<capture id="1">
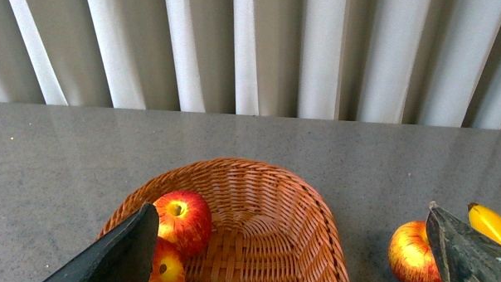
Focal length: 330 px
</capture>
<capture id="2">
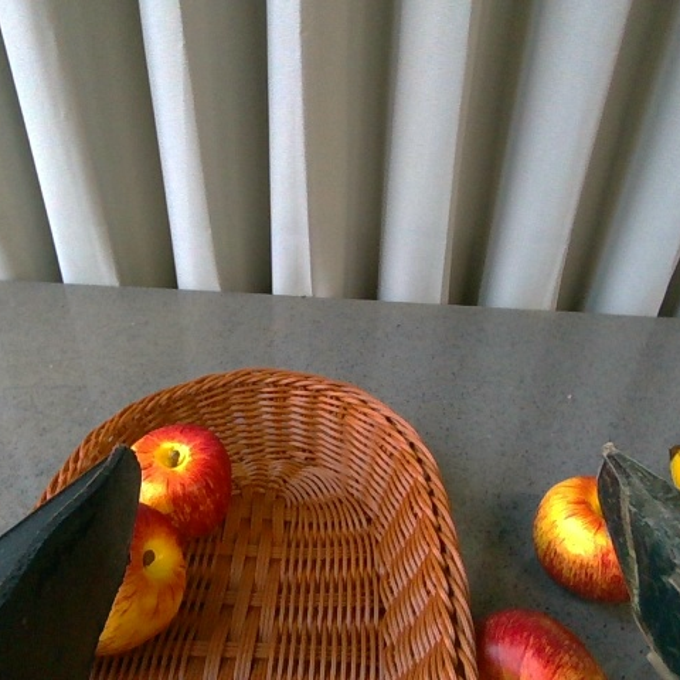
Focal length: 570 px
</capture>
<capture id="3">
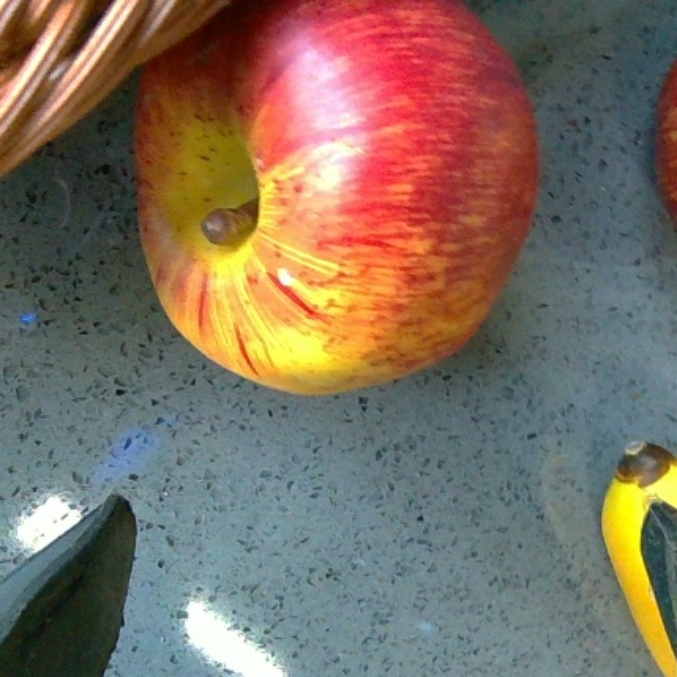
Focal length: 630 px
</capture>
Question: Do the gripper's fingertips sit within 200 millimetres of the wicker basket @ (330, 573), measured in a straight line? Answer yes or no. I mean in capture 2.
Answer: No.

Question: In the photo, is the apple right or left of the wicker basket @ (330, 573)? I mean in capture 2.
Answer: Right.

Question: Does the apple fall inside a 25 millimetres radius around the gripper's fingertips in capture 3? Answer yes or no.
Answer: No.

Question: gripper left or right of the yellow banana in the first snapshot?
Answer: Left.

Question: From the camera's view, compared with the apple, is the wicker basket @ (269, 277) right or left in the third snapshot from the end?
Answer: Left.

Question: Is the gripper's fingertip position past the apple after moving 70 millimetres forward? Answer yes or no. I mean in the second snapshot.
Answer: No.

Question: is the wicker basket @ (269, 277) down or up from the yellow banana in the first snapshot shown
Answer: Down.

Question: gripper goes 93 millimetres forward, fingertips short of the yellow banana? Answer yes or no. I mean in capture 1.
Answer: Yes.

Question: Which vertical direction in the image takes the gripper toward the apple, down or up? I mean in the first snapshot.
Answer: Down.

